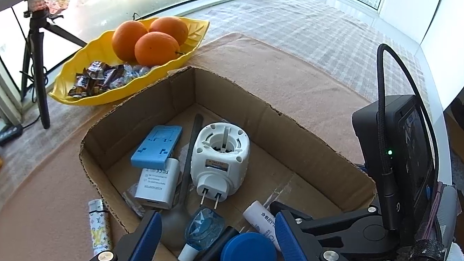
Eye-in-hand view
- I'm wondering how far the white adapter located at x=227, y=165 is from the blue block located at x=153, y=153. Give it in cm. Just the number.
= 7.7
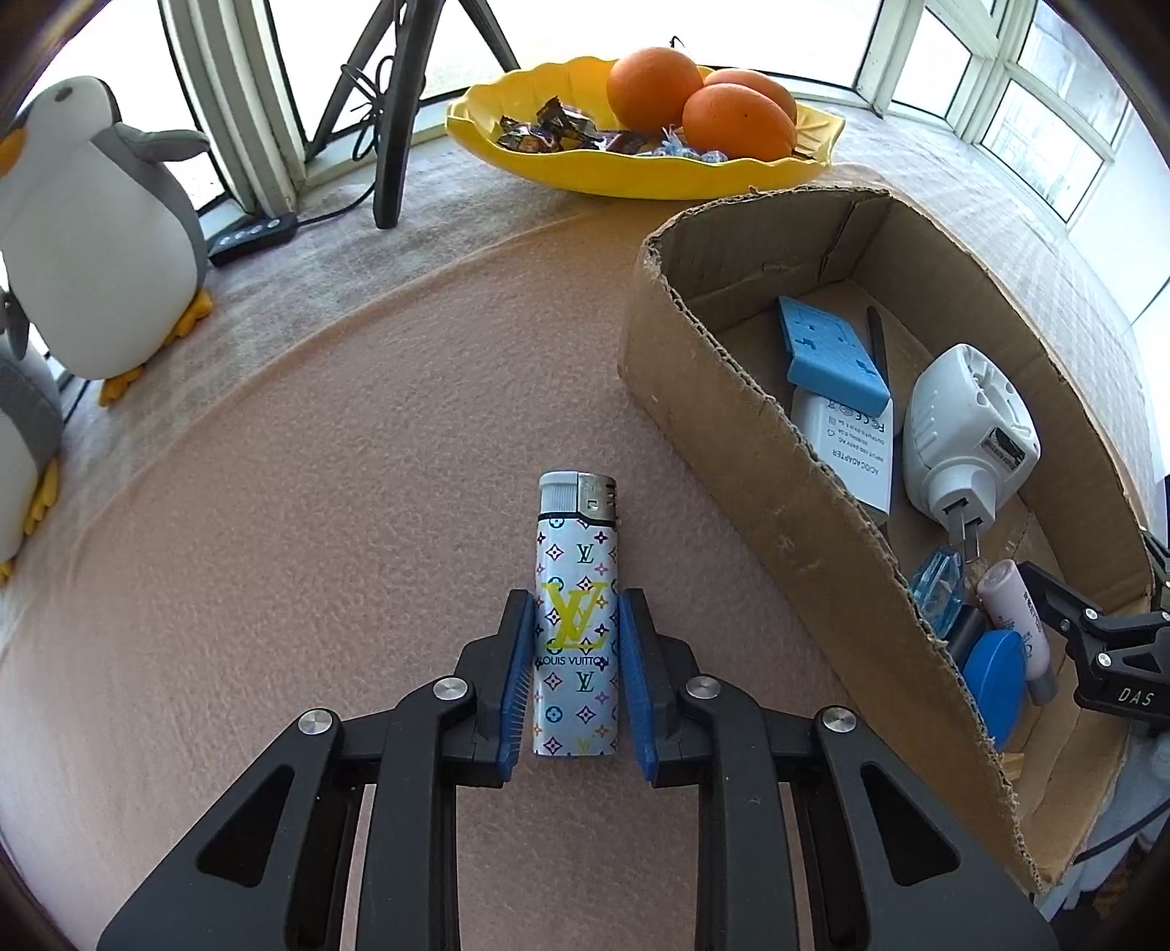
- I'm wondering how far the blue block located at x=831, y=361 is from the cardboard box located at x=704, y=361. Give it in cm. Just the number.
= 6.0
